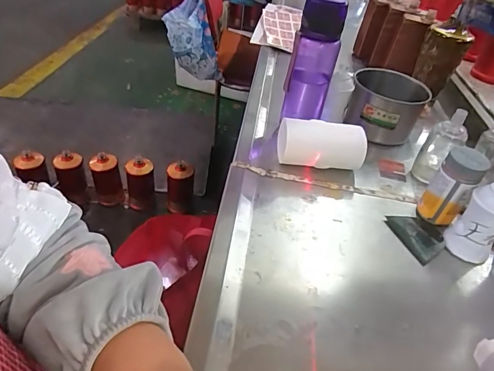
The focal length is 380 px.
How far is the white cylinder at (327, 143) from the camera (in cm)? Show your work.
Edge pixels: (276, 139), (367, 150)
Actual size ~ 14.6 cm
Size in pixels = sqrt((367 - 276)**2 + (150 - 139)**2) = 92 px
Depth = focal length * actual size / size in pixels = 380 * 14.6 / 92 = 60.3 cm
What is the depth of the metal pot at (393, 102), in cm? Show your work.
Edge pixels: (354, 81), (431, 99)
Actual size ~ 15.2 cm
Size in pixels = sqrt((431 - 354)**2 + (99 - 81)**2) = 79 px
Depth = focal length * actual size / size in pixels = 380 * 15.2 / 79 = 73.1 cm
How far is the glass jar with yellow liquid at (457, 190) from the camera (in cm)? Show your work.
Edge pixels: (475, 149), (429, 222)
Actual size ~ 12.0 cm
Size in pixels = sqrt((475 - 429)**2 + (222 - 149)**2) = 86 px
Depth = focal length * actual size / size in pixels = 380 * 12.0 / 86 = 53.0 cm
